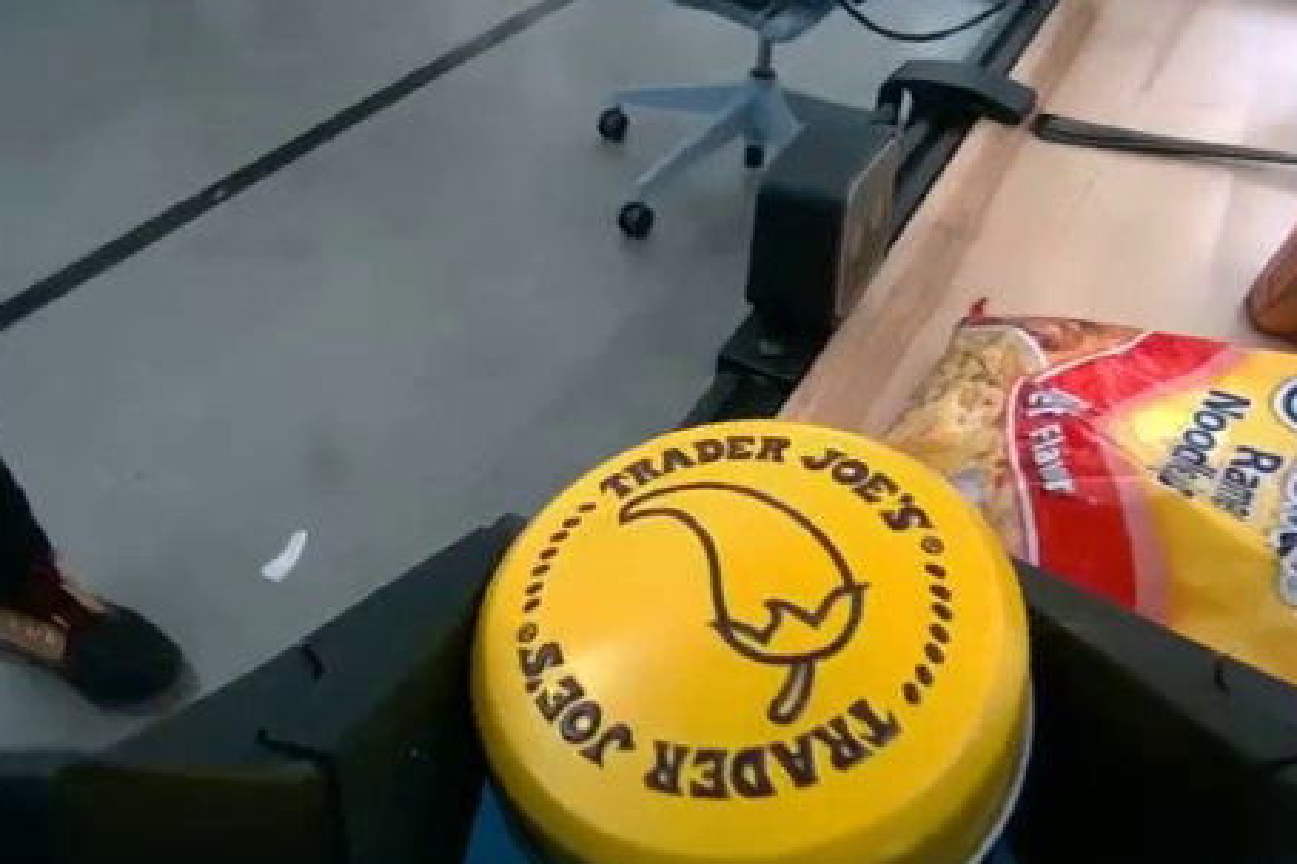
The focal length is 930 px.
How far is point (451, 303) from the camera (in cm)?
161.9
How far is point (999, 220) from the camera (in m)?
0.332
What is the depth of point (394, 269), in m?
1.691
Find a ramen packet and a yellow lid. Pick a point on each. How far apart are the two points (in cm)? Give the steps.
Ramen packet: pixel (1215, 454), depth ~ 18.4 cm
Yellow lid: pixel (751, 680), depth ~ 6.9 cm
Difference in the image plane ~ 10.7 cm
Depth difference = 18.4 - 6.9 = 11.5 cm
Total distance = sqrt(difference in the image plane**2 + depth difference**2) = sqrt(10.7**2 + 11.5**2) = 15.7 cm
